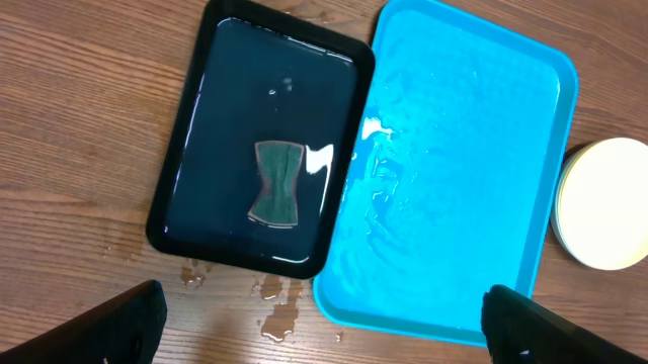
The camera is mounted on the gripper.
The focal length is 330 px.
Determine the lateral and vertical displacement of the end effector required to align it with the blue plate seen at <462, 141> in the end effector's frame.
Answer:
right: 18.0 cm, down: 6.8 cm
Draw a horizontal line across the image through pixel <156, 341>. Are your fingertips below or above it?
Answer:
above
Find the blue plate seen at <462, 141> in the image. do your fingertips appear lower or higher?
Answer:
lower
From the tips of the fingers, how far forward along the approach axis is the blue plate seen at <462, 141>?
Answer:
34.1 cm
